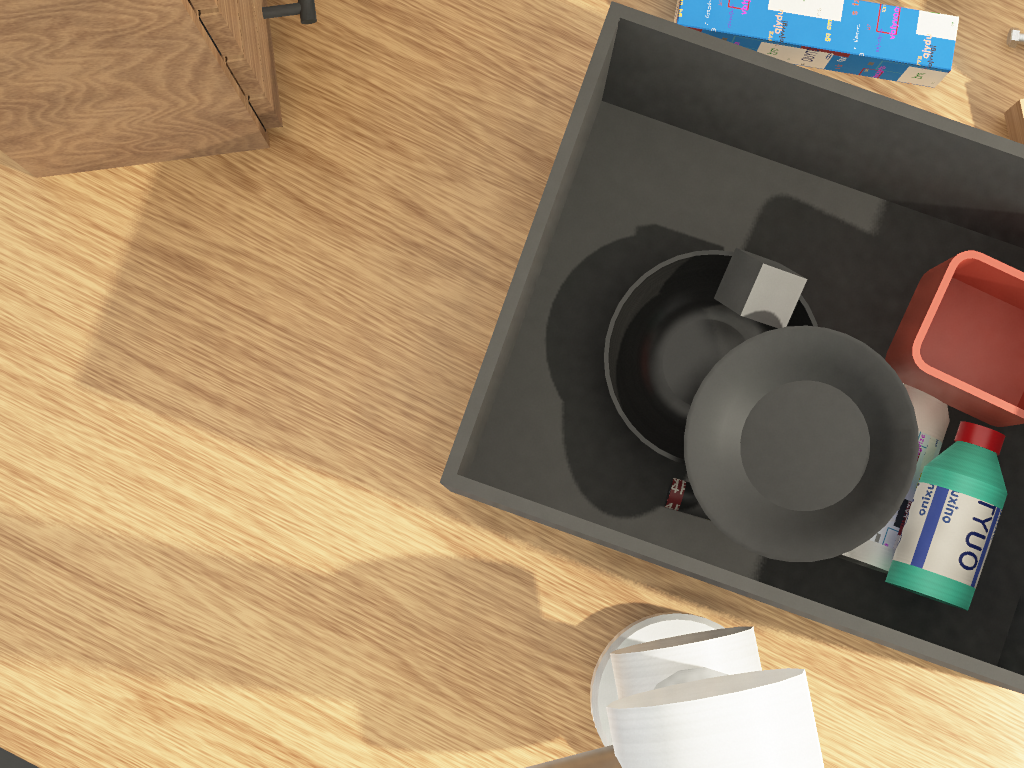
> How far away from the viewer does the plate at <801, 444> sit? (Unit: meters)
1.24 metres.
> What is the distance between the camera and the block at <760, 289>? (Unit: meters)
1.26 metres.
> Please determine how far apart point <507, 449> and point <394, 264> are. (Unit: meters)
0.15 metres.
